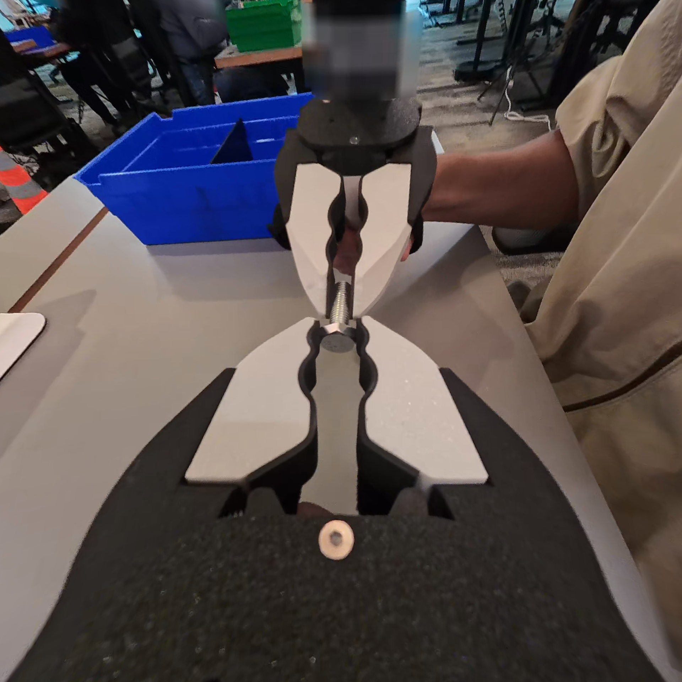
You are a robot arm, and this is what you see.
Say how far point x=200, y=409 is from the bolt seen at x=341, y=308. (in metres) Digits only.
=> 0.078
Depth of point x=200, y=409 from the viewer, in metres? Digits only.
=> 0.079
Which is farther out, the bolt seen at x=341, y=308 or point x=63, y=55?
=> point x=63, y=55
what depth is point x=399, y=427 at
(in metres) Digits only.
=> 0.074
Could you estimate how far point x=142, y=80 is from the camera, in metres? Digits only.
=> 2.660
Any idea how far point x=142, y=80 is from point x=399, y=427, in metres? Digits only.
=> 4.018
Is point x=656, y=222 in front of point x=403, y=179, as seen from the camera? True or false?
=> False.
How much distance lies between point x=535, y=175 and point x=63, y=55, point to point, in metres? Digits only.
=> 3.707
